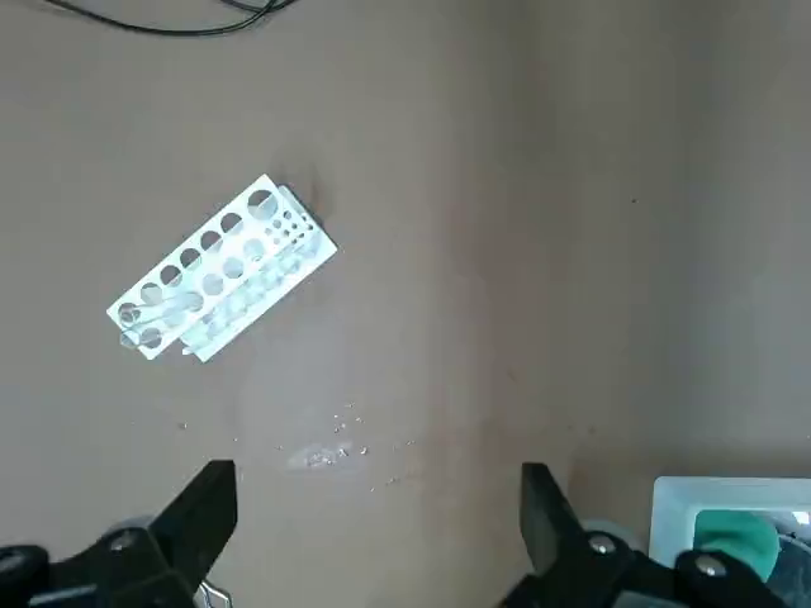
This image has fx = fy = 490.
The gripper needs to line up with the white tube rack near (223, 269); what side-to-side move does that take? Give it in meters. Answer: Maybe 0.187 m to the left.
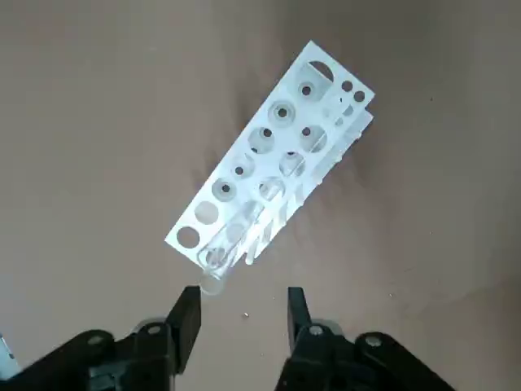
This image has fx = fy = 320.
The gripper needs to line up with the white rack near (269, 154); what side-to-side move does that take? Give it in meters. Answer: Maybe 0.013 m to the right.
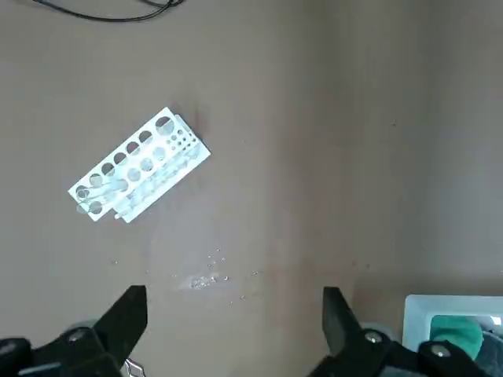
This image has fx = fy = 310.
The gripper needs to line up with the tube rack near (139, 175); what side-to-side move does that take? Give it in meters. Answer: Maybe 0.188 m to the left.
